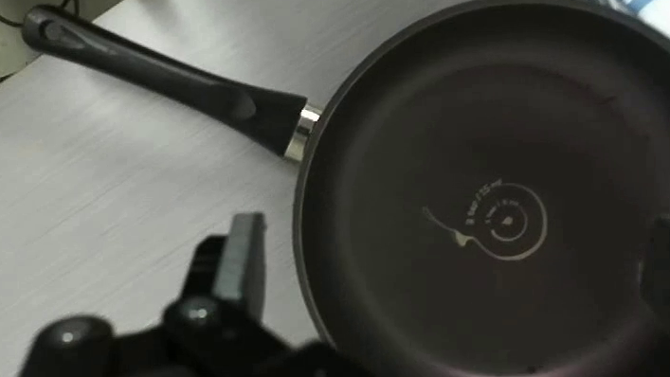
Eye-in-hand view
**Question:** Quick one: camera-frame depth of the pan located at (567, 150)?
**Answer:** 19.2 in or so.

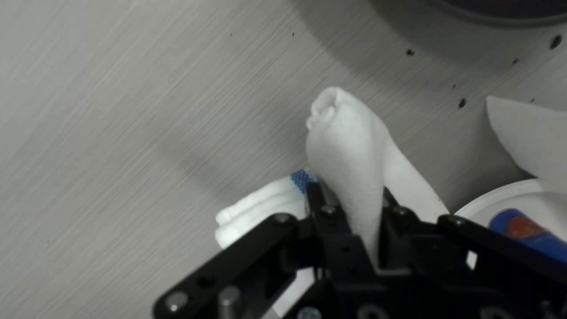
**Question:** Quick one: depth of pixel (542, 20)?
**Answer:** 8.2 in or so.

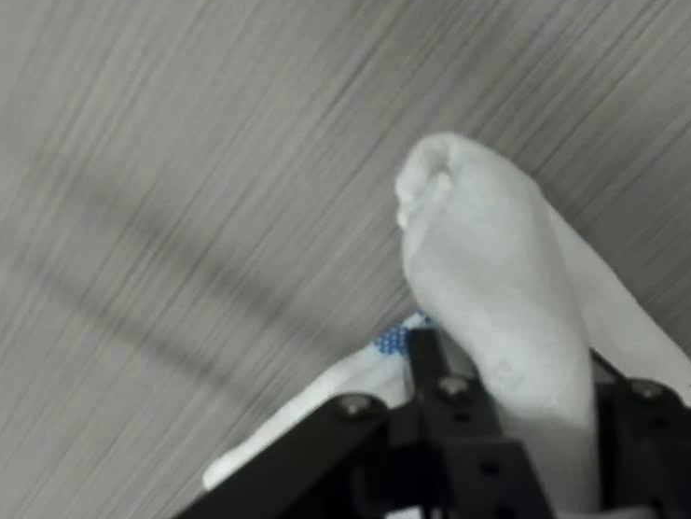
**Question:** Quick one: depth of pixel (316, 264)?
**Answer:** 6.8 in or so.

